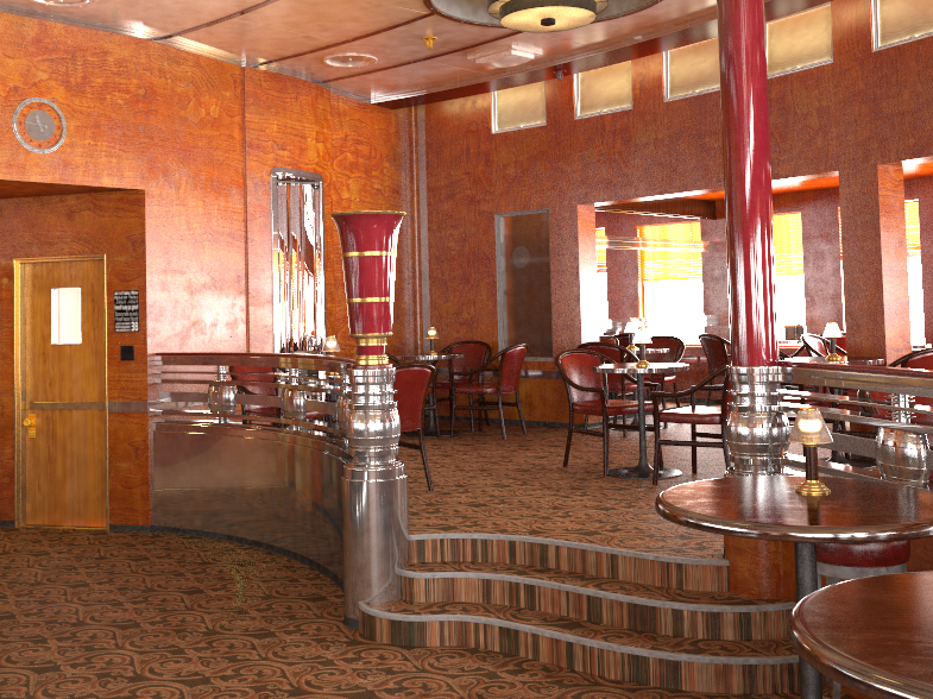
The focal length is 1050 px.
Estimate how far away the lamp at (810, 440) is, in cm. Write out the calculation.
Opposite edges: (811, 405), (811, 496)
Real size ~ 27.4 cm
Size in the image = 496 - 405 = 91 px
Depth = focal length * real size / size in the image = 1050 * 27.4 / 91 = 316.2 cm
